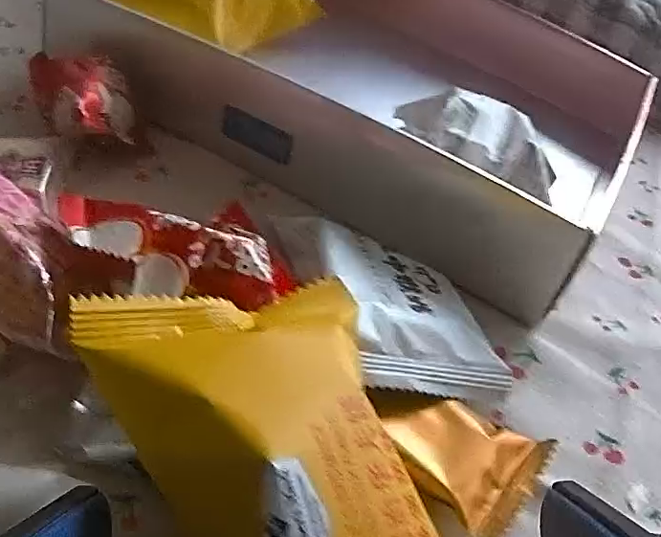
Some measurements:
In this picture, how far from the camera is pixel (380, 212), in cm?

Roughly 26.0 cm from the viewpoint.

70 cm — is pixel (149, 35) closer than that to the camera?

Yes

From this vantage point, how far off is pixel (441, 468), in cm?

Around 18.2 cm.

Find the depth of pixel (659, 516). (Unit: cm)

It's 20.2 cm away.

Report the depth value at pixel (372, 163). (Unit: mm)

251 mm, roughly.

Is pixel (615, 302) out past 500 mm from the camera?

No

